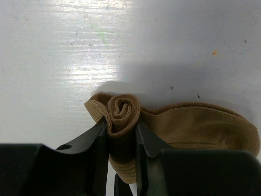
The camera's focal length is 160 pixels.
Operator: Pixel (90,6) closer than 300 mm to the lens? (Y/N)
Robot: Y
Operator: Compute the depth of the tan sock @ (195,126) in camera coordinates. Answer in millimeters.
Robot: 147
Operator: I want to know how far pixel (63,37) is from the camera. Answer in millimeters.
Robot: 132
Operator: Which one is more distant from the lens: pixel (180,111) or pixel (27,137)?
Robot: pixel (27,137)
